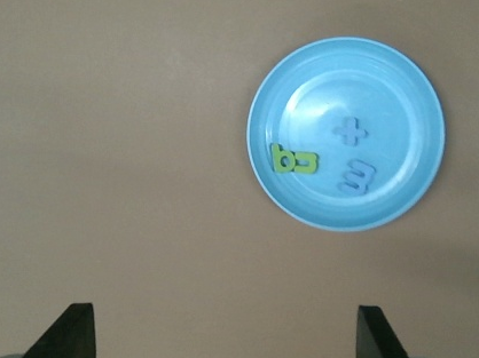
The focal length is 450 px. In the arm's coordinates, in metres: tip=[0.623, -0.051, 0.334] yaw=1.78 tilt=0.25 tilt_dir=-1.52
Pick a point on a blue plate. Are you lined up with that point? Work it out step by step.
Blue plate: at (347, 132)
Spot straight below the gripper: (319, 204)
Gap right in the picture: about 0.030 m
Gap up in the picture: about 0.078 m
Picture right, in the arm's axes = (cos(yaw), sin(yaw)) = (cos(1.78), sin(1.78)) = (-0.208, 0.978)
Picture up, in the arm's axes = (-sin(yaw), cos(yaw)) = (-0.978, -0.208)
Move = gap right * picture right + gap up * picture up = 0.030 * (-0.208, 0.978) + 0.078 * (-0.978, -0.208) = (-0.083, 0.013) m
New position = tip + move = (0.623, -0.051) + (-0.083, 0.013) = (0.540, -0.038) m
Length of the move = sqrt((-0.083)^2 + 0.013^2) = 0.084 m
Lined up (within 0.02 m)? 0.084 >= 0.02, so no
